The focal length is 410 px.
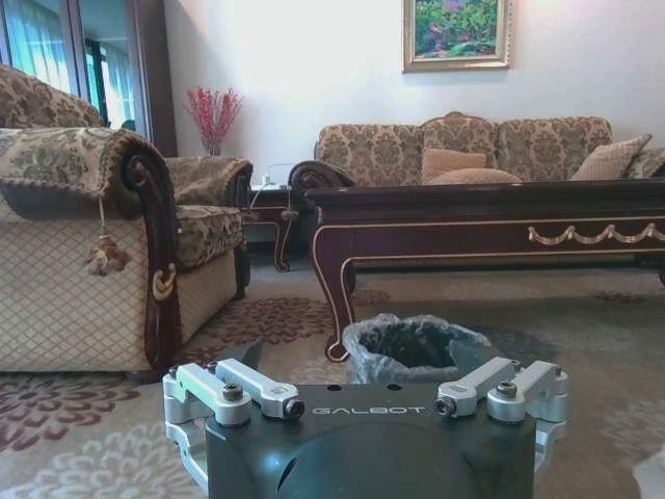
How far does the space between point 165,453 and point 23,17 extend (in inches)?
134.31

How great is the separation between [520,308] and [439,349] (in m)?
1.094

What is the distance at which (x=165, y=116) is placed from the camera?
312.3 centimetres

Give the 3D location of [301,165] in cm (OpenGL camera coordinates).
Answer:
(-18.6, 51.4, -235.6)

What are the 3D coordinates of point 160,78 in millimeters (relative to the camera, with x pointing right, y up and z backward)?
(-1301, 1324, -3042)

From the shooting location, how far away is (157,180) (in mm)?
1091

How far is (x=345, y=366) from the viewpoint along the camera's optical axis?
1.209 m

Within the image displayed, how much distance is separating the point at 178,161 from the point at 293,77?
66.25 inches

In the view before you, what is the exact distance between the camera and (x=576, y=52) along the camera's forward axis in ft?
10.027

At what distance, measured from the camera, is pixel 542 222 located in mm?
1149

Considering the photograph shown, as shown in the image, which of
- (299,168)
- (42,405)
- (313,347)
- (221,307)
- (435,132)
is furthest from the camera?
(435,132)

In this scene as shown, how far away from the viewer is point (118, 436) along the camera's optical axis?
892 millimetres

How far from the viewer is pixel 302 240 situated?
117.72 inches

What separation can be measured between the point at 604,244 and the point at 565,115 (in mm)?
2452

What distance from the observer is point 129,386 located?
1.121 meters

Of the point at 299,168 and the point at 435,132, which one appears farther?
the point at 435,132

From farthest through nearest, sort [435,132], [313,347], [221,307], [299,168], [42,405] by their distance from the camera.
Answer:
[435,132], [299,168], [221,307], [313,347], [42,405]

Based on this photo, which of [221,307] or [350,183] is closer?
[221,307]

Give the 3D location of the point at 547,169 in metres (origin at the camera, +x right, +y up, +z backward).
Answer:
(1.489, 0.597, -2.846)

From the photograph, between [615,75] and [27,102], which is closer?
[27,102]

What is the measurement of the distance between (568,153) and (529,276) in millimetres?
1159

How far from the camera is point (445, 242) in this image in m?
1.171

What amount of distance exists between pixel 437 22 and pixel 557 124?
1168 mm
